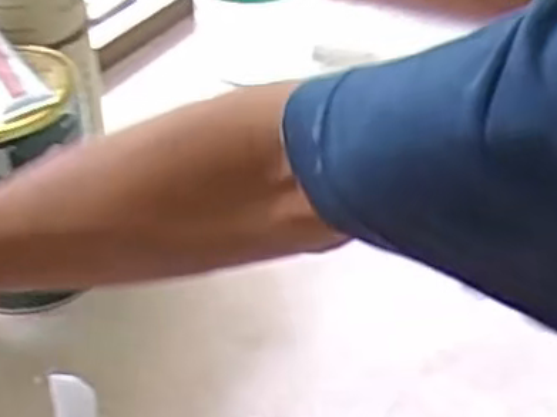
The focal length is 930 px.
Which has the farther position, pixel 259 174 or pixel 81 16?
pixel 81 16

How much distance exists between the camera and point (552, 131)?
0.882 feet

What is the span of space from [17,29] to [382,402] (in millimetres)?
485

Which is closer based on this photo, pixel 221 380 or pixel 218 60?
pixel 221 380

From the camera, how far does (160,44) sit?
1193 mm

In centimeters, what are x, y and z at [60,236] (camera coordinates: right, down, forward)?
(-9.9, 1.3, 41.3)

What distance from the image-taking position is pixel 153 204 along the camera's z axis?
396mm

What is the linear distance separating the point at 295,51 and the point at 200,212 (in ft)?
2.83

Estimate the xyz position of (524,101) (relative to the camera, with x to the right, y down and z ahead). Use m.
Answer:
(0.070, -0.030, 0.277)

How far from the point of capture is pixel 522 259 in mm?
308

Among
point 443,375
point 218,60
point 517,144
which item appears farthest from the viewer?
point 218,60

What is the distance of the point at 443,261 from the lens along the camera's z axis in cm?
33.9

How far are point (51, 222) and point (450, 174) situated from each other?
0.19 meters

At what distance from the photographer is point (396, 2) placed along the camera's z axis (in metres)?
1.26

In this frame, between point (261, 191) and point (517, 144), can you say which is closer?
point (517, 144)

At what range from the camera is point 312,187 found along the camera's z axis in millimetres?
358

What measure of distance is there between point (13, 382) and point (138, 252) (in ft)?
1.60

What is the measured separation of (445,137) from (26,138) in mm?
543

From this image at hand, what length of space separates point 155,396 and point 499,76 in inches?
23.39

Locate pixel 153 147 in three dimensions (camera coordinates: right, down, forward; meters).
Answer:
(-0.053, -0.026, 0.390)

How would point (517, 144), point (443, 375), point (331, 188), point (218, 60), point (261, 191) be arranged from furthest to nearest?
point (218, 60), point (443, 375), point (261, 191), point (331, 188), point (517, 144)

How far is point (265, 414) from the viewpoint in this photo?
80.4 centimetres

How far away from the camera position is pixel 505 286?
32.9 centimetres
